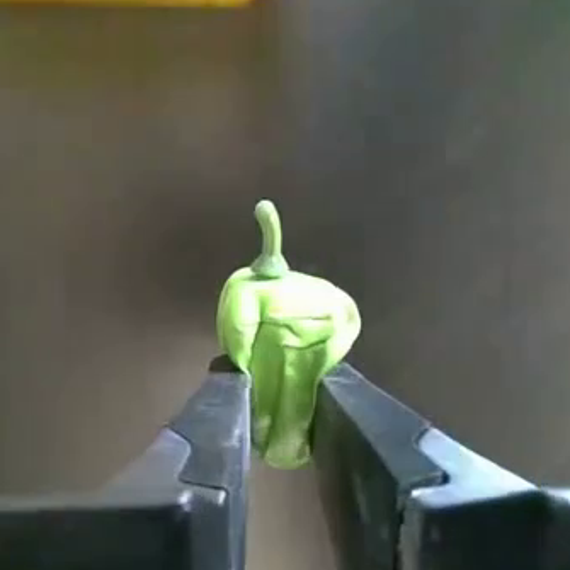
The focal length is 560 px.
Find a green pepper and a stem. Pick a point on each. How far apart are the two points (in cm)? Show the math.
Green pepper: at (286, 313), depth ≈ 10.0 cm
Stem: at (271, 266), depth ≈ 10.8 cm
Difference in the image plane ≈ 0.9 cm
Depth difference = 10.8 - 10.0 = 0.8 cm
Straight-line distance = √(difference in the image plane² + depth difference²) = √(0.9² + 0.8²) = 1.2 cm
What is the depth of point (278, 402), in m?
0.098
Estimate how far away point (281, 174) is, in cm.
17.3
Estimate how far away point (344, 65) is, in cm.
16.8
